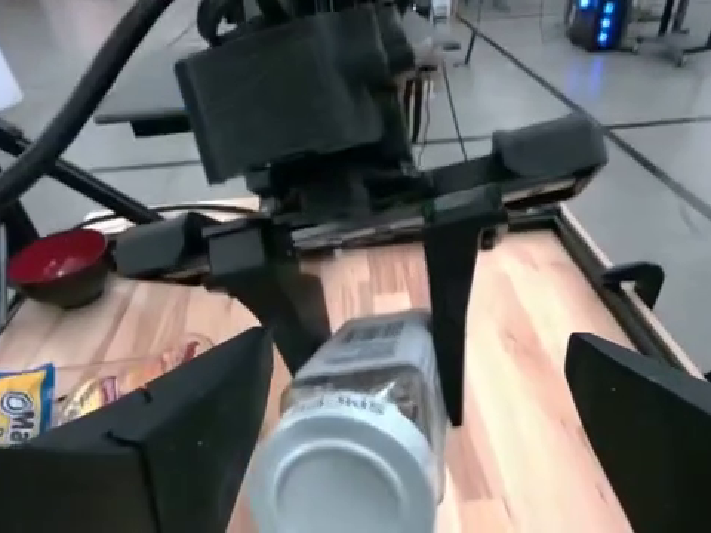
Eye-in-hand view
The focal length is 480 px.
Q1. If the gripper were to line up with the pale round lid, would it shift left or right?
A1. left

